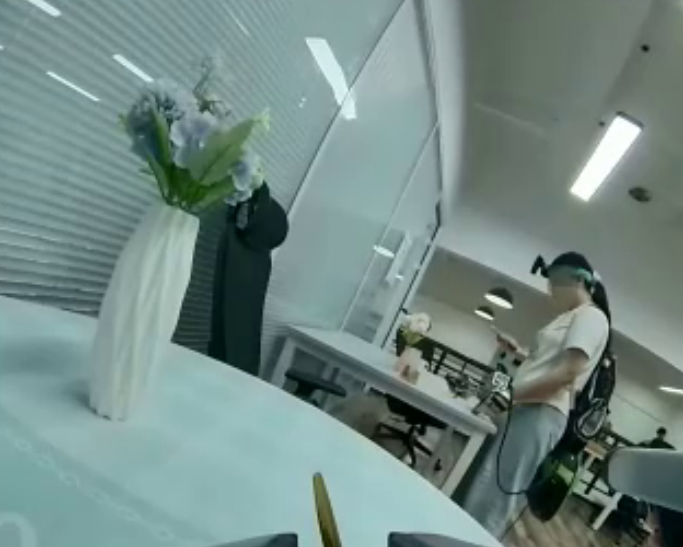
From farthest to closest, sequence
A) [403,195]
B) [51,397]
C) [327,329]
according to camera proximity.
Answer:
[403,195] → [327,329] → [51,397]

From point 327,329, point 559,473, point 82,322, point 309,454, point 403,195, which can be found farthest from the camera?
point 403,195

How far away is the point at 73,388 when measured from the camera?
0.914 feet

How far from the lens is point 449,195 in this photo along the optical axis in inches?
145.92

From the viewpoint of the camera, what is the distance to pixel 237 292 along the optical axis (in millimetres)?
768

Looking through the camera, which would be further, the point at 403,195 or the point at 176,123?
the point at 403,195

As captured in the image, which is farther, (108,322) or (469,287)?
(469,287)

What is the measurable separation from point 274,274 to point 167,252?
98.3 centimetres

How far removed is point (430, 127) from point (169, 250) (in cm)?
235.5

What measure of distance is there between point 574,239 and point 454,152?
2073mm

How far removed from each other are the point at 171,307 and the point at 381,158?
162.0 cm

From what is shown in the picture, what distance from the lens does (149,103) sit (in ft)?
0.807

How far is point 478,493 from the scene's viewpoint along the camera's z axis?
1119 mm

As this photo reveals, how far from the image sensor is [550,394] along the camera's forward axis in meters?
1.121

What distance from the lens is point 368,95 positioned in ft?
4.504

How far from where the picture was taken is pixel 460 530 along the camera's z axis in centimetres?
30.7

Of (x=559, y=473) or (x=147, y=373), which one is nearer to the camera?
(x=147, y=373)

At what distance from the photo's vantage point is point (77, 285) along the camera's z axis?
58.2cm

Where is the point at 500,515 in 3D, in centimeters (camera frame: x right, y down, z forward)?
(68.8, 98.3, 105.4)

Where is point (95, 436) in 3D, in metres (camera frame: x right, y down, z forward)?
(-0.218, 0.127, 0.225)

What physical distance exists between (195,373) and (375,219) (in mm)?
1658

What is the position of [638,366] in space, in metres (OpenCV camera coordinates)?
(4.622, 1.136, 3.955)

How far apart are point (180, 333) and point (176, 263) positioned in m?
0.685
